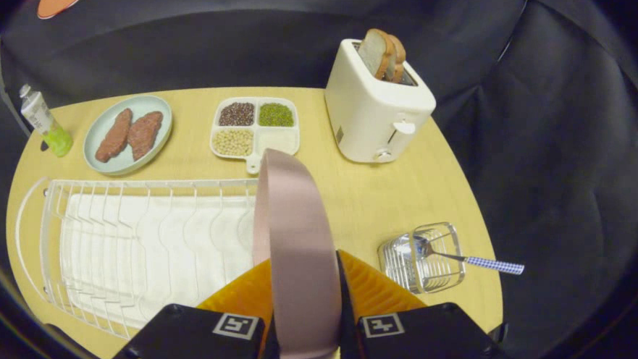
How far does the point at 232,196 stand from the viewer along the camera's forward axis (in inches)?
13.04

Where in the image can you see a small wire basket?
[426,260]

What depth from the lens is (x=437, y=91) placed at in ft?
2.279

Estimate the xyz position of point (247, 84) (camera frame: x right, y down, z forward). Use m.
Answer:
(-0.186, -0.280, 0.537)

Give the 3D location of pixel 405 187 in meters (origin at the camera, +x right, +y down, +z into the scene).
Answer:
(0.158, 0.019, 0.406)

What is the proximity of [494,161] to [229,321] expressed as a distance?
935mm

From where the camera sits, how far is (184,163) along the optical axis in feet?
1.155

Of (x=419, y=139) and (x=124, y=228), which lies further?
(x=419, y=139)

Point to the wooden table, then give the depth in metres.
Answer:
[364,202], 0.377 metres

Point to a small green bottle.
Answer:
[45,122]

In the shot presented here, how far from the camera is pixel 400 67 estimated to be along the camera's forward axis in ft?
0.994

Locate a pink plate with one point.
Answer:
(295, 238)

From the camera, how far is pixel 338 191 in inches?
14.95

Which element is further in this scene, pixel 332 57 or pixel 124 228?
pixel 332 57

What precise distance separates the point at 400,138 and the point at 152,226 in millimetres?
416

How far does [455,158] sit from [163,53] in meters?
0.746

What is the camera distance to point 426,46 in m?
0.518

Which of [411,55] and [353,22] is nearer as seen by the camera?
[353,22]

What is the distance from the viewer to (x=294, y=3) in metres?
0.359

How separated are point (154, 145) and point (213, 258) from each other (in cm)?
25.7

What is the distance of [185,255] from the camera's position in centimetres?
27.4

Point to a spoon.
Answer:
[458,256]

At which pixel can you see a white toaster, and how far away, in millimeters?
(375,108), 297 millimeters
